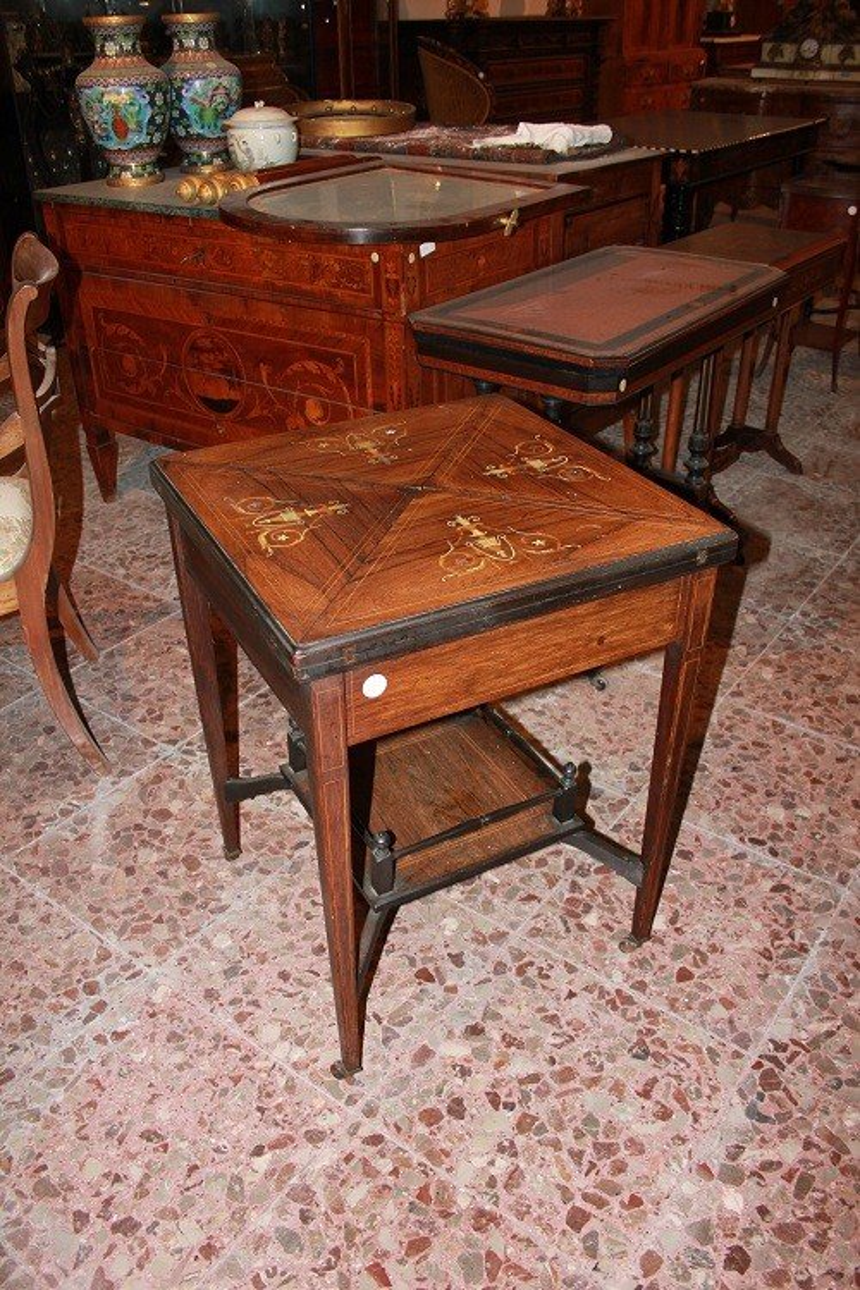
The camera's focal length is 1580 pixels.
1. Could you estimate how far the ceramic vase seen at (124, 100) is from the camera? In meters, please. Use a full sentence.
The ceramic vase seen at (124, 100) has a depth from the camera of 3.39m.
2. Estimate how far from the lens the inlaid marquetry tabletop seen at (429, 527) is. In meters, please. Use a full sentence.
The distance from the camera to the inlaid marquetry tabletop seen at (429, 527) comes out to 2.23m.
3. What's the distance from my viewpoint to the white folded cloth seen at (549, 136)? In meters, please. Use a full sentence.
From where the picture was taken, the white folded cloth seen at (549, 136) is about 3.55m away.
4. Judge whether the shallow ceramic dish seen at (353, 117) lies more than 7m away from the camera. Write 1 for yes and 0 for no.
0
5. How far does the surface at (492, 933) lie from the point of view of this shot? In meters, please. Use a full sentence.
Measured from the camera, the surface at (492, 933) is 2.60m away.
